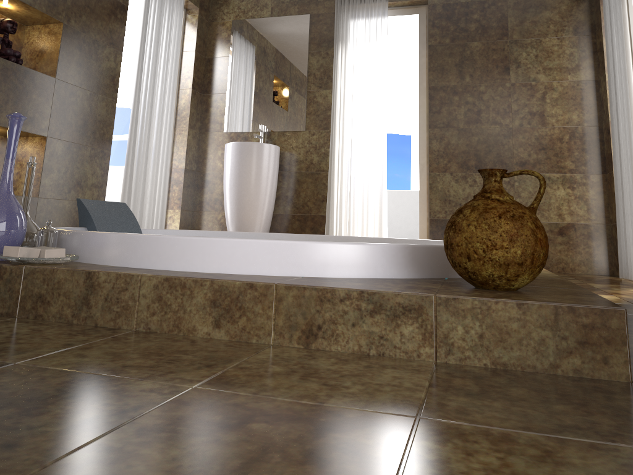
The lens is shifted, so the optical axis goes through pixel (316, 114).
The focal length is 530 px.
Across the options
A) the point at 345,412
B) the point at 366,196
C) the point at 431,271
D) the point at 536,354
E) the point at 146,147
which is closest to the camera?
the point at 345,412

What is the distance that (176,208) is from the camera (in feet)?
15.0

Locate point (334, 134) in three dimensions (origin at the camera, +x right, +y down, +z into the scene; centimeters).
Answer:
(15, 17, 449)

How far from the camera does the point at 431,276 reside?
1.43m

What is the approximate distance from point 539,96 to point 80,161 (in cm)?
334

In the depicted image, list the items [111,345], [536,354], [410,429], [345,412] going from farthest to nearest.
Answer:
1. [111,345]
2. [536,354]
3. [345,412]
4. [410,429]

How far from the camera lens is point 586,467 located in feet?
1.88

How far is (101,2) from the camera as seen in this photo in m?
3.65

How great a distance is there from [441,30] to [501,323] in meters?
3.70

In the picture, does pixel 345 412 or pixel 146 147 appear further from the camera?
pixel 146 147

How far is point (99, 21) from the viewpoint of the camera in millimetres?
3624

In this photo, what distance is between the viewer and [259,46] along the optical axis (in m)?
4.91

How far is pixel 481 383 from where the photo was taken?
2.90ft

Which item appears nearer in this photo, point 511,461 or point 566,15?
point 511,461

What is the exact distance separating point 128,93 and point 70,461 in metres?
4.59

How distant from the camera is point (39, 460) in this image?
1.77 feet

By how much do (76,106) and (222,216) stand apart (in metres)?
1.73

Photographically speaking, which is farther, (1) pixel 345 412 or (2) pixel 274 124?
(2) pixel 274 124

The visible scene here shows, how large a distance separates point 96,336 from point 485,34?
388 centimetres

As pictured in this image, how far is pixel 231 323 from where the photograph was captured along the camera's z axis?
3.77 feet

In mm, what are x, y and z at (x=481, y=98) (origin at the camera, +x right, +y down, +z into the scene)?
(1313, -127, 4257)

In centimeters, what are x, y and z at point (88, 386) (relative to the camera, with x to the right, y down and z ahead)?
(-34, 40, 79)

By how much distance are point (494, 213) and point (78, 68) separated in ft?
9.84
